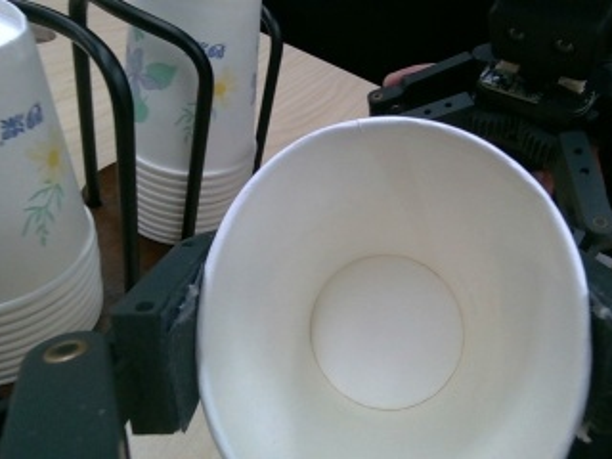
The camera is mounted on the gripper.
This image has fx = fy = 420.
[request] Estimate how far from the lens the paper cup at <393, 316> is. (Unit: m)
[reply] 0.109m
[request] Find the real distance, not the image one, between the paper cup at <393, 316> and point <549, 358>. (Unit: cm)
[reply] 4.1cm
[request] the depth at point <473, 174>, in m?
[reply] 0.080m
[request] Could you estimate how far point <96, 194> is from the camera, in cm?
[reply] 24.1cm
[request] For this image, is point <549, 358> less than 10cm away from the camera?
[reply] yes
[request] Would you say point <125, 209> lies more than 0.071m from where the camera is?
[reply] yes
